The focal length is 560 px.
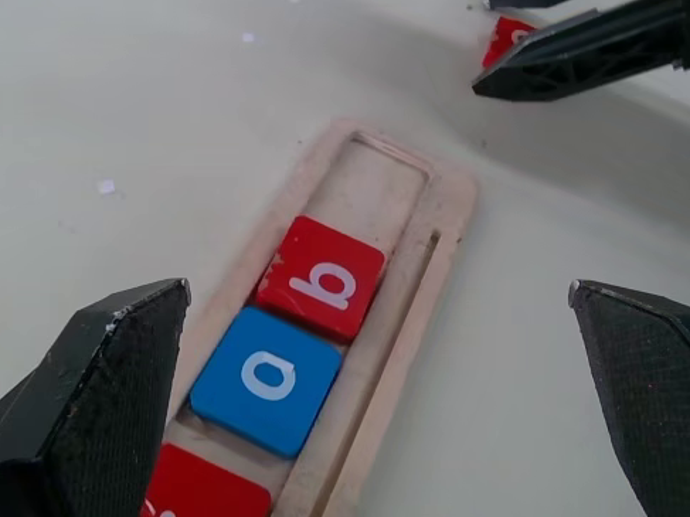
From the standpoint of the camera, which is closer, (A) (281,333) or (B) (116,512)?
(B) (116,512)

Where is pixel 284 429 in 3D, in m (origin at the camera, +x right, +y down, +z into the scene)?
(-0.015, 0.043, 0.141)

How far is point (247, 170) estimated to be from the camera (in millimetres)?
195

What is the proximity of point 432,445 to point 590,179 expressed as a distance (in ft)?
0.416

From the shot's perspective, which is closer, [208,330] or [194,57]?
[208,330]

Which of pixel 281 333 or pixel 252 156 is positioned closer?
pixel 281 333

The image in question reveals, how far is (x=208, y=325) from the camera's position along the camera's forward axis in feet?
0.511

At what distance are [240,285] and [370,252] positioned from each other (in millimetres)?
41

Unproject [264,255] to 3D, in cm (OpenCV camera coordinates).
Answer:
(-2.5, -0.1, 17.3)

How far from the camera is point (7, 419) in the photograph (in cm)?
6.1

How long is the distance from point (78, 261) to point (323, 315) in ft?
0.244

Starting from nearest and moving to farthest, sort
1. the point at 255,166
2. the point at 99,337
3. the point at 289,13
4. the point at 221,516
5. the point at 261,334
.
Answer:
1. the point at 99,337
2. the point at 221,516
3. the point at 261,334
4. the point at 255,166
5. the point at 289,13

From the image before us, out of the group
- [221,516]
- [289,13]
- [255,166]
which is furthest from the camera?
[289,13]

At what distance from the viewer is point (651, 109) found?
24.8cm

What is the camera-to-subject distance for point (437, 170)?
0.207m

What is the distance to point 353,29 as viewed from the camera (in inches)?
9.73

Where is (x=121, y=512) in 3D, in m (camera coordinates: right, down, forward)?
(-0.029, 0.033, 0.072)

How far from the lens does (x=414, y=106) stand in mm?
228

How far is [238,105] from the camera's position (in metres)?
0.209

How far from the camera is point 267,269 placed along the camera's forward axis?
166mm

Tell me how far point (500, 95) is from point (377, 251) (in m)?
0.105

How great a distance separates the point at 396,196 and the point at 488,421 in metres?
0.083

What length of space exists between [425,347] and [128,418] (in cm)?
10.9
